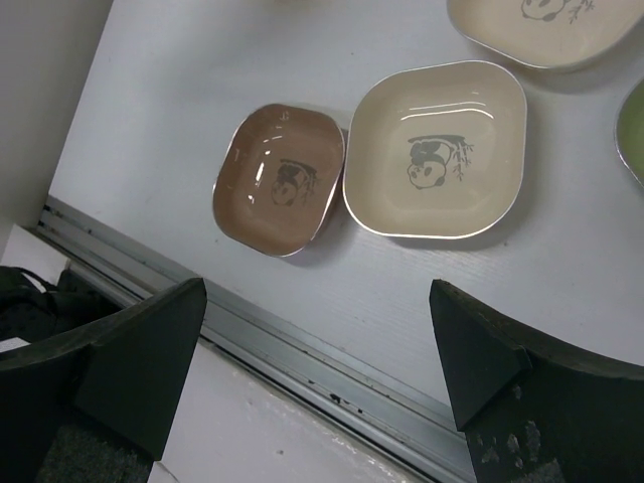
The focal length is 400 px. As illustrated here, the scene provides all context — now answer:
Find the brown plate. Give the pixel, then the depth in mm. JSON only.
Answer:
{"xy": [277, 181], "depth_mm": 423}

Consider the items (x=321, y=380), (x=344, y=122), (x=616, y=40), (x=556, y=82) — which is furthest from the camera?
(x=344, y=122)

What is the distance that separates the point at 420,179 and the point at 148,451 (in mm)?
296

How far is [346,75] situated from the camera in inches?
15.85

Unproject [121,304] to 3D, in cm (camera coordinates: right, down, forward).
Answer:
(-27.1, 8.5, 50.7)

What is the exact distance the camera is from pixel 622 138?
0.26 metres

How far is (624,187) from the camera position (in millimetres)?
275

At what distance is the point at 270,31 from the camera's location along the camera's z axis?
18.30 inches

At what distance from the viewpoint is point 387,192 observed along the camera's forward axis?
14.23 inches

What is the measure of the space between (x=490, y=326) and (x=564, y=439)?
0.03 meters

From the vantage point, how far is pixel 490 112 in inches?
12.90

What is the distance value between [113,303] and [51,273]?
0.563 ft

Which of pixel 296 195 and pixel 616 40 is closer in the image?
pixel 616 40

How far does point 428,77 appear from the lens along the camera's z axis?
336 mm

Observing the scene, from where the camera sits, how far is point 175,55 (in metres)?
0.55

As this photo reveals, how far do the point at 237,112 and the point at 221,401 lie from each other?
0.33 m

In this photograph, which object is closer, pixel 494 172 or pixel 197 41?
pixel 494 172

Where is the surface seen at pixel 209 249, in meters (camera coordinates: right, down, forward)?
(-0.141, 0.012, 0.459)
